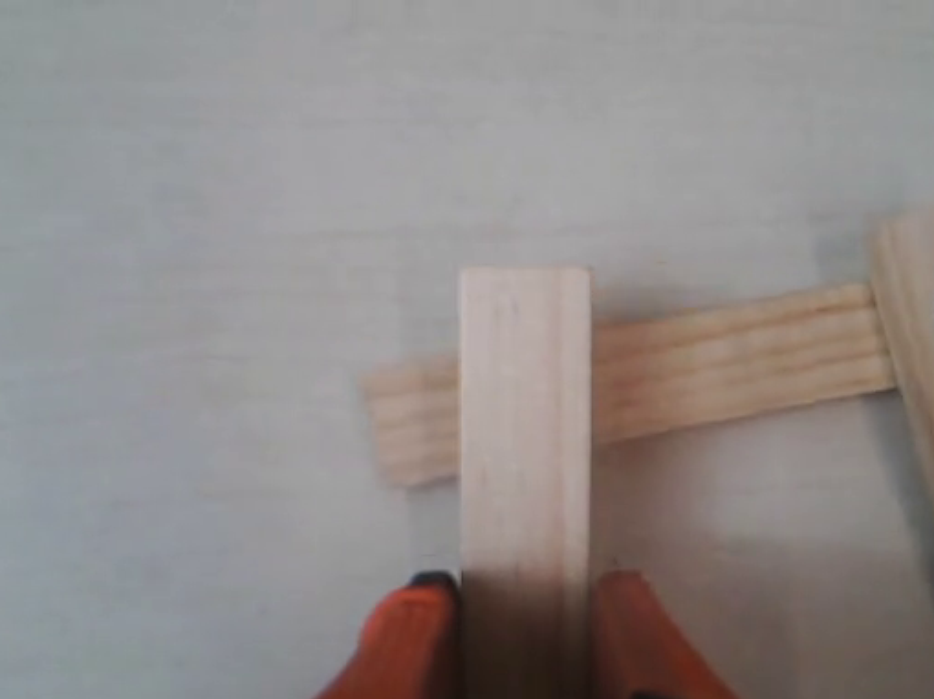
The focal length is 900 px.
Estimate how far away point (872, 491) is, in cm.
14.5
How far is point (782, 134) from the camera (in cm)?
15.1
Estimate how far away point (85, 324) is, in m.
0.137
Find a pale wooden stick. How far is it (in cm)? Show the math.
Pixel: (524, 315)
Edges: (462, 573), (586, 573)
Size in pixels = 586 - 462 = 124 px
Real size: about 1.5 cm
Distance from the camera = focal length * real size / size in pixels = 900 * 1.5 / 124 = 10.9 cm
